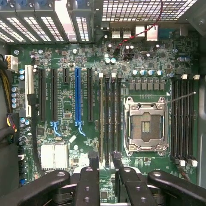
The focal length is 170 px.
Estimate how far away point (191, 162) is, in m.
0.278
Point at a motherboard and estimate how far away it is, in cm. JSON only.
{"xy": [66, 64], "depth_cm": 28.9}
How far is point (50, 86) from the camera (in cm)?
29.0
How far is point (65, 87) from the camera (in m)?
0.290
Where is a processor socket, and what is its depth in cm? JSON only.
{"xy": [146, 126], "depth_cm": 28.9}
